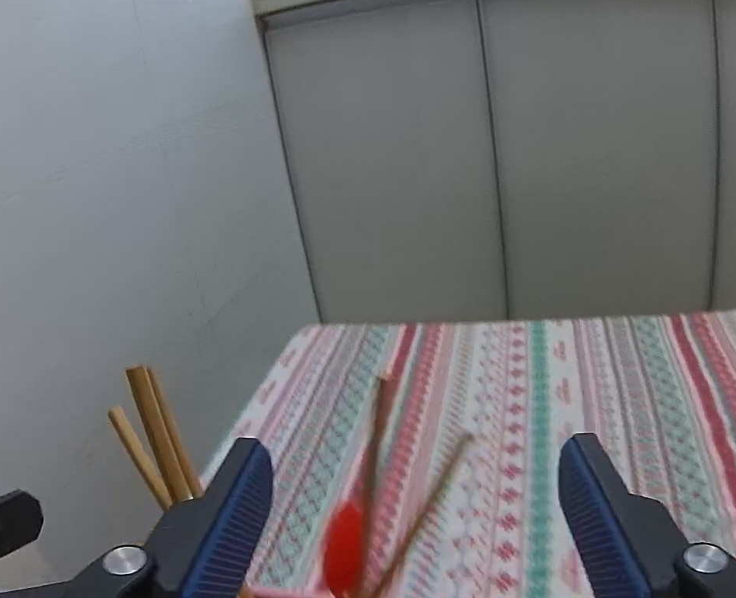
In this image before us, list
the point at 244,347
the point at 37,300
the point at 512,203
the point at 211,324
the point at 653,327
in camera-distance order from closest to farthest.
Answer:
the point at 37,300 < the point at 653,327 < the point at 211,324 < the point at 244,347 < the point at 512,203

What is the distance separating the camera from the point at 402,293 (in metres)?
1.133

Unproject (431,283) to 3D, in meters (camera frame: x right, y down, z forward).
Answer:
(0.129, -0.032, 1.107)

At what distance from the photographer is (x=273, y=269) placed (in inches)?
39.33

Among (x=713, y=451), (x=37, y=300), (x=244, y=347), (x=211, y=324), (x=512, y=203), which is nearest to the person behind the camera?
(x=713, y=451)

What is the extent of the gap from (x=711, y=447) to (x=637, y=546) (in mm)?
420

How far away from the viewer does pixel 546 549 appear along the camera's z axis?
14.01 inches

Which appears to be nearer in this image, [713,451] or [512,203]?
[713,451]

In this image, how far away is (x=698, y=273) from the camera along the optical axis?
37.98 inches

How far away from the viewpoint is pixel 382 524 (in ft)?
1.333

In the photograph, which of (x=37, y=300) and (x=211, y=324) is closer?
(x=37, y=300)

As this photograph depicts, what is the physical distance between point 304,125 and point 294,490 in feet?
2.455

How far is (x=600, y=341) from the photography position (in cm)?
56.9

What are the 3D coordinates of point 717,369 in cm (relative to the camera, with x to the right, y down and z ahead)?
(35.5, 7.6, 48.0)

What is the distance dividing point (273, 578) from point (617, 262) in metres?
0.885

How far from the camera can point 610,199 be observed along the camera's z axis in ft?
3.100

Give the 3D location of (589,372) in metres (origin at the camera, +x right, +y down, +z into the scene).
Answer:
(0.224, 0.076, 0.527)

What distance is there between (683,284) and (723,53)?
18.47 inches

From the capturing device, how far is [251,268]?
93.0cm

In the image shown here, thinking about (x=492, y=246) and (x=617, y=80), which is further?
(x=492, y=246)

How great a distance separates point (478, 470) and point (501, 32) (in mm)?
744

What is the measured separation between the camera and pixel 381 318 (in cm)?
117.0

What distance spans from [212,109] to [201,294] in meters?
0.290
